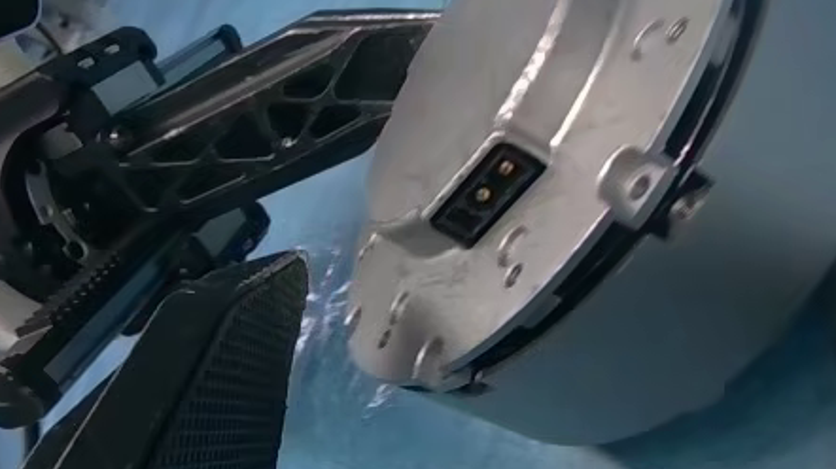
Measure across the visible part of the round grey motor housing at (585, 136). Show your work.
Physical size ≈ 6.6 cm
Edge pixels: (434, 30), (808, 293)
Size in pixels = √((808 - 434)² + (293 - 30)²) = 457 px
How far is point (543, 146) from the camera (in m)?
0.09
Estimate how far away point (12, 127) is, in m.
0.14
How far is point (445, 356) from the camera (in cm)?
9.3
